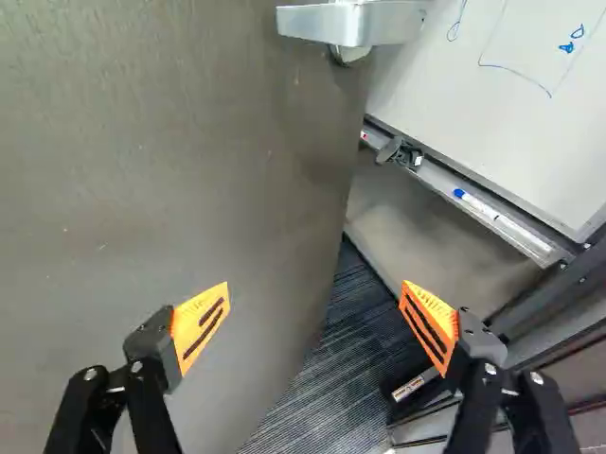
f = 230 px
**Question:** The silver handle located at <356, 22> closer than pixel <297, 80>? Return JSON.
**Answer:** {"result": true}

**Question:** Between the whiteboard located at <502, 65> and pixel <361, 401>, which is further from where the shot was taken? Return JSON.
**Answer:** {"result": "pixel <361, 401>"}

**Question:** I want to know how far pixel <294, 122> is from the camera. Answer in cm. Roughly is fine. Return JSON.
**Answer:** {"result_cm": 22}

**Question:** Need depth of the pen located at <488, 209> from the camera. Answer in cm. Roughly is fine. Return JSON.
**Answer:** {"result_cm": 55}

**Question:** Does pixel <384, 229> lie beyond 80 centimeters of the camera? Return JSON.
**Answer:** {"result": true}

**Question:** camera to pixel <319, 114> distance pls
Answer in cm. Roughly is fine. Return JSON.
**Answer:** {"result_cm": 25}

